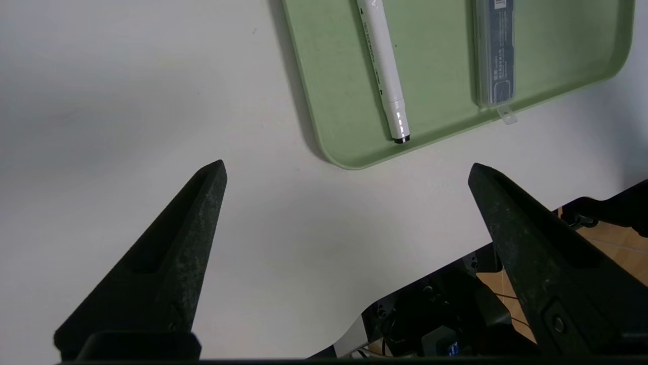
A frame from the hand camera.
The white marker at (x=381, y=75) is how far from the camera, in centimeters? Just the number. 25.4
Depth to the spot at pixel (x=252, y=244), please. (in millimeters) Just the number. 262
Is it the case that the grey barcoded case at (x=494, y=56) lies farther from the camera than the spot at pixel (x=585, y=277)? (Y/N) Y
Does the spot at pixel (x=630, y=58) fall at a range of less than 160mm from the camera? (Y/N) N
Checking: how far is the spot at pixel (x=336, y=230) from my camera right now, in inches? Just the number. 11.3
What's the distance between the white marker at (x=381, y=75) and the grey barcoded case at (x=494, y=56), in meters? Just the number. 0.114
